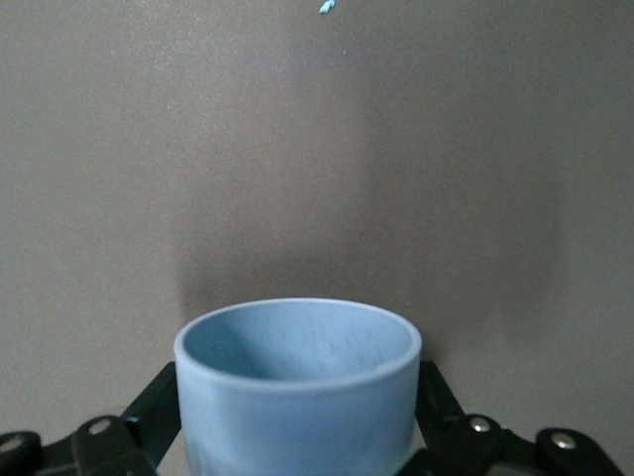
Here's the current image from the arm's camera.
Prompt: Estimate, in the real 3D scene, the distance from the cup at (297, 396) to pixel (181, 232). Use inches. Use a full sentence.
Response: As the crow flies, the cup at (297, 396) to pixel (181, 232) is 4 inches.

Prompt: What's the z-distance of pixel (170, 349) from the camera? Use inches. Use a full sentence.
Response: The distance between the camera and pixel (170, 349) comes out to 7 inches.

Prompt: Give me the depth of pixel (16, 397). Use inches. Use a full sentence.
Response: Pixel (16, 397) appears at a camera distance of 7 inches.

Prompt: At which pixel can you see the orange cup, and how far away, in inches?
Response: I can't find the orange cup in this picture.

